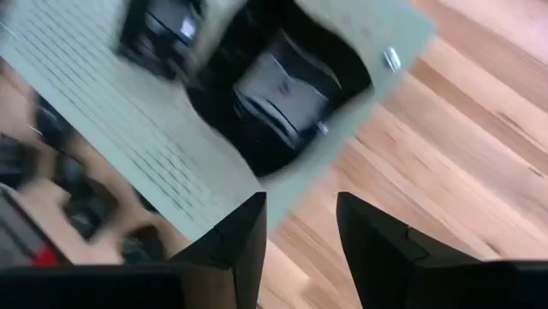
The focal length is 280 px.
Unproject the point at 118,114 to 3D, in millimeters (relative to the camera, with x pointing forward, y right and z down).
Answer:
(234, -136, -35)

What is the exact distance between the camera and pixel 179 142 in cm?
22.0

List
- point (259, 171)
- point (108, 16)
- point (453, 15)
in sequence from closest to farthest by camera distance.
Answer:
point (259, 171), point (108, 16), point (453, 15)

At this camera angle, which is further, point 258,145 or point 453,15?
point 453,15

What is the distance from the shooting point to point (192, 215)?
22.5 centimetres

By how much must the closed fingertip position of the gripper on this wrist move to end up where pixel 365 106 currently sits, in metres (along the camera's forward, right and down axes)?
(0.066, 0.044, -0.049)

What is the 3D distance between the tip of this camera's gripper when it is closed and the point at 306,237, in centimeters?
26.4

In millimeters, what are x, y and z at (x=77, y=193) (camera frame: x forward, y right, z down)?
(445, -327, 62)

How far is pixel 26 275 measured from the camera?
0.034m

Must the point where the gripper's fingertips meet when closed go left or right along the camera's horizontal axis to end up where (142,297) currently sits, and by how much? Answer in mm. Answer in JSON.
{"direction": "left", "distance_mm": 28}

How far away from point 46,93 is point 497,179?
0.453 m

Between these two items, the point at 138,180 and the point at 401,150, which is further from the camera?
the point at 401,150

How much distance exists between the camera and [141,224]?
0.436 meters

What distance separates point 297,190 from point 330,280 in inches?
8.51

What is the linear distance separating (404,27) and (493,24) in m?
0.184

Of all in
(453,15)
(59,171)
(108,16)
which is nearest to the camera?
(108,16)

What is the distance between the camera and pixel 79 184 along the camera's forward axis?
1.484ft

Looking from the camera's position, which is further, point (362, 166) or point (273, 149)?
point (362, 166)

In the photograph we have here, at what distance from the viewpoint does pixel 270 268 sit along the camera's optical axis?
0.380m

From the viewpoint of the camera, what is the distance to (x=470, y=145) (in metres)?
0.290

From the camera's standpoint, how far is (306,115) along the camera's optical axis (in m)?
0.167

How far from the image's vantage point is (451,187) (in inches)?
11.81

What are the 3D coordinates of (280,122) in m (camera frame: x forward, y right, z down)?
(0.171, 0.001, -0.020)

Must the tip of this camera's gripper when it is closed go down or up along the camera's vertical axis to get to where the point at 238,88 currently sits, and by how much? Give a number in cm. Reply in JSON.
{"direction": "up", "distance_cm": 6.1}

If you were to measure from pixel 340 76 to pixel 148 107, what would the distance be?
156 millimetres

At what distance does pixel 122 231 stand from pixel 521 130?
55.1cm

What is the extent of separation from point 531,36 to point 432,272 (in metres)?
0.330
